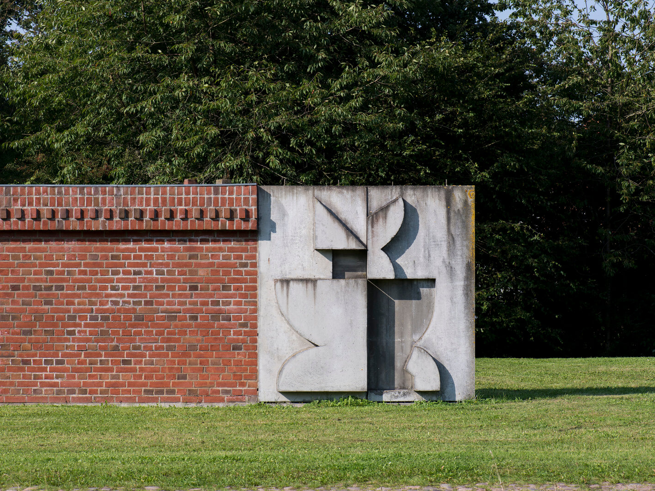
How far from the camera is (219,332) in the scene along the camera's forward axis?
56.9ft

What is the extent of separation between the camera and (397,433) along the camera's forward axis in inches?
558

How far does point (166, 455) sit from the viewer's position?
39.5 feet

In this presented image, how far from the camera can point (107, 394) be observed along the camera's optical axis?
17.2 meters

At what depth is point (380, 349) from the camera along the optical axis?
17598 millimetres

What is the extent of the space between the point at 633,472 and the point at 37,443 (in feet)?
17.7

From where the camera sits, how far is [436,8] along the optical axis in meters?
41.2

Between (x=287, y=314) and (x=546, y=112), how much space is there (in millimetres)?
24066

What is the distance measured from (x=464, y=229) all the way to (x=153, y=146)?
1661cm

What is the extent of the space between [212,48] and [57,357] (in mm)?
18186

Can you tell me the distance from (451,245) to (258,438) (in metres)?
4.90

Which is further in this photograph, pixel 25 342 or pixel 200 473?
pixel 25 342

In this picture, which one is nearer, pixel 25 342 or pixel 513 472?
pixel 513 472

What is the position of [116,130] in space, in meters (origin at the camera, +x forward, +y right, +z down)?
(36.25, -5.30, -2.88)

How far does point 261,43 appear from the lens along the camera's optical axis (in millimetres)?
35209

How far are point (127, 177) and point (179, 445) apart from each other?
71.7 feet

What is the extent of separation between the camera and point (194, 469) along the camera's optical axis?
10986 millimetres

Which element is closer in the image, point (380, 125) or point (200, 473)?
point (200, 473)

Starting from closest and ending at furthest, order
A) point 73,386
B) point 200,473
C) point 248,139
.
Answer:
point 200,473 < point 73,386 < point 248,139

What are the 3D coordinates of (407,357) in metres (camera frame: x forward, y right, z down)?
(17.59, 0.98, 1.36)

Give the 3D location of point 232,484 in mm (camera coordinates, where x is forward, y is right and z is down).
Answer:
(10347, -681, 1713)

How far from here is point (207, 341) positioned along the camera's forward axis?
56.8 ft

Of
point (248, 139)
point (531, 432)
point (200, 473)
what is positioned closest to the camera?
point (200, 473)
